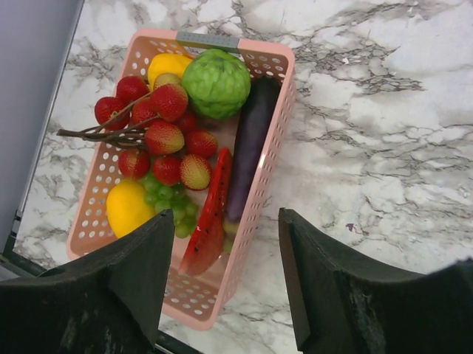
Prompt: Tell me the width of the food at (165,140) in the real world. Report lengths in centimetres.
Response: Around 3.9cm across.

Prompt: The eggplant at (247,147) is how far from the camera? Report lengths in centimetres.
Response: Around 32.2cm.

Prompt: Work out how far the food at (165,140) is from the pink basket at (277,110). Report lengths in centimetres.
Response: Just about 11.5cm.

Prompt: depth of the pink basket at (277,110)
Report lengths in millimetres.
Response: About 278mm.

